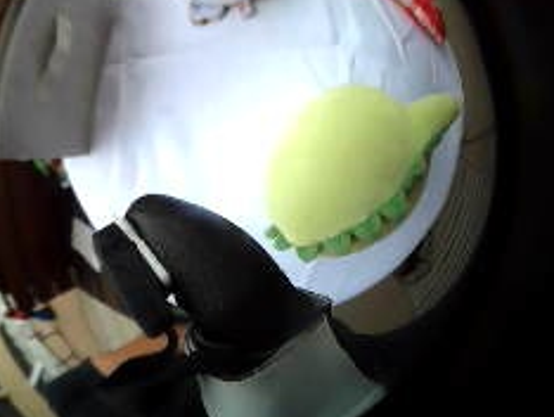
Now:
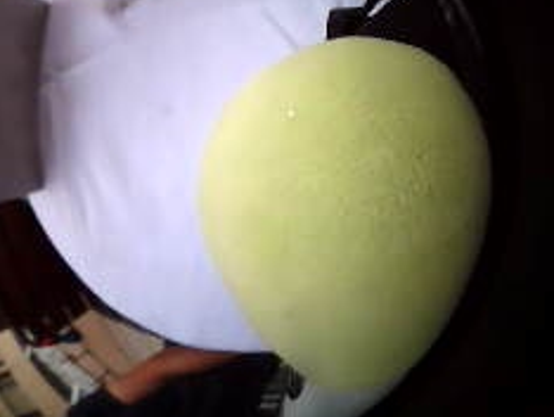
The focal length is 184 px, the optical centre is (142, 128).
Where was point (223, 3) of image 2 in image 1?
[281, 45]
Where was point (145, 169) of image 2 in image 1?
[204, 147]
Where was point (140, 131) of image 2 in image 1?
[205, 120]
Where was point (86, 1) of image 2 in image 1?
[163, 5]
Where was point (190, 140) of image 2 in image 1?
[242, 133]
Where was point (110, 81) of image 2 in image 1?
[183, 78]
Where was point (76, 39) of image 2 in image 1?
[153, 34]
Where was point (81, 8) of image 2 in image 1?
[158, 9]
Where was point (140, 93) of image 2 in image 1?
[210, 93]
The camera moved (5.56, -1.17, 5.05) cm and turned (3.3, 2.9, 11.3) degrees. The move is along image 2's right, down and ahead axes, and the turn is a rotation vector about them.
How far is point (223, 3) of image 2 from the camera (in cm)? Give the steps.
In image 1: (281, 45)
Lens distortion: too large to triangulate
Estimated depth ~ 10.3 cm
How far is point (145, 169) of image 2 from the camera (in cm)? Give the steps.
In image 1: (204, 147)
Lens distortion: small
Without the rotation = (204, 147) rotated by (-3.3, -2.9, -11.3) degrees = (198, 146)
Parallax in x = 198 - 145 = 53 px
Pixels from centre = 198 - 142 = 56 px
Depth = (focal length * move right - pixels from centre * move ahead) / parallax = (184 * 5.56 - 56 * 5.05) / 53 = (1023.04 - 282.8) / 53 = 740.24 / 53 = 14.0 cm
